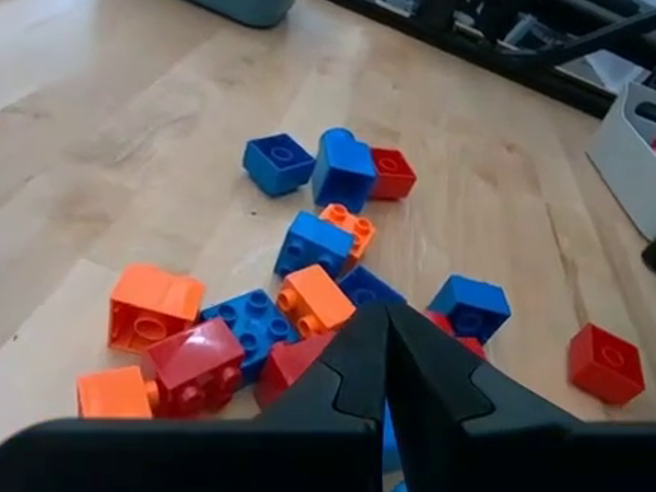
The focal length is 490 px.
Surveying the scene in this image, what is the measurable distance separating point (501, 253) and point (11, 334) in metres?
0.289

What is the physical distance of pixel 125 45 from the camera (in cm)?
37.0

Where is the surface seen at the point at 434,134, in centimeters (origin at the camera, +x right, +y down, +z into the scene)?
(9.6, -10.1, 43.9)

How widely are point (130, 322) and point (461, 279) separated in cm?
16.0

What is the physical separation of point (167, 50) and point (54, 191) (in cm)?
19.0

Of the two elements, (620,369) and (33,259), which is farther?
(620,369)

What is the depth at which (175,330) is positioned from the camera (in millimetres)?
191

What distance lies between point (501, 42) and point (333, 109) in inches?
15.71

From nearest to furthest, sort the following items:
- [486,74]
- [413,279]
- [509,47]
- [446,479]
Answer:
[446,479] → [413,279] → [486,74] → [509,47]

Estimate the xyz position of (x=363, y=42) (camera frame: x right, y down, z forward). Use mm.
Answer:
(40, -229, 547)

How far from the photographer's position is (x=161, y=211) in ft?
0.856

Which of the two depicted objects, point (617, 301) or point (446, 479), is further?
point (617, 301)

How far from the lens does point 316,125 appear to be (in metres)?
0.379

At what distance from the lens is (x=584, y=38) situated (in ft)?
2.021

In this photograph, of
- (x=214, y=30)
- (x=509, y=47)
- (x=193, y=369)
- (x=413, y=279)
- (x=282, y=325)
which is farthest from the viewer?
(x=509, y=47)

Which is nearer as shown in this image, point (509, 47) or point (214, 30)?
point (214, 30)

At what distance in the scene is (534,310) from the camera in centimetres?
30.7

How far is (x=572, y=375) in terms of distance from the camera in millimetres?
270

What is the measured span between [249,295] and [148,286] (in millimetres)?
42

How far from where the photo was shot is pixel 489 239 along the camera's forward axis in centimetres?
34.7

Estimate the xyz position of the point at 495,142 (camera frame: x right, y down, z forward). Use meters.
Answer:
(0.165, -0.102, 0.474)

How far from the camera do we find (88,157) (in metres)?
0.271

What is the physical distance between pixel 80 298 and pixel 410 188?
0.700 ft
